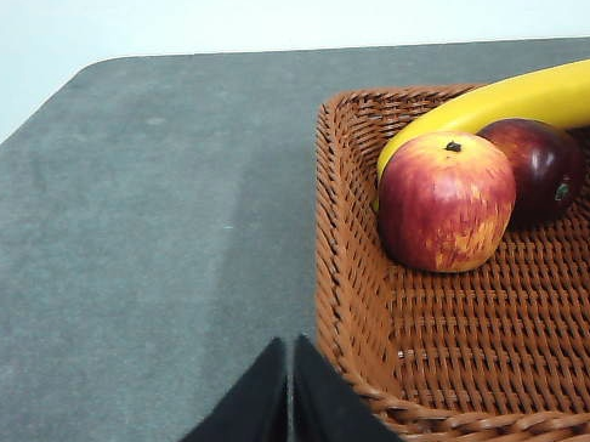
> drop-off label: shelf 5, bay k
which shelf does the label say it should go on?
it should go on shelf 5.
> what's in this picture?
a brown woven basket holding a yellow banana, a red and yellow apple and a dark red fruit sits on a grey surface, with a dark gripper at the bottom edge.
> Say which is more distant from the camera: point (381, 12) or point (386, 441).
point (381, 12)
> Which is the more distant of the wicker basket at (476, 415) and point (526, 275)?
point (526, 275)
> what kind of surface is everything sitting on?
a flat grey tabletop
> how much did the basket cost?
i can't tell its price from a photo.
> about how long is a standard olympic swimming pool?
50 metres
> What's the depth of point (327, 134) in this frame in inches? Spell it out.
thirteen inches
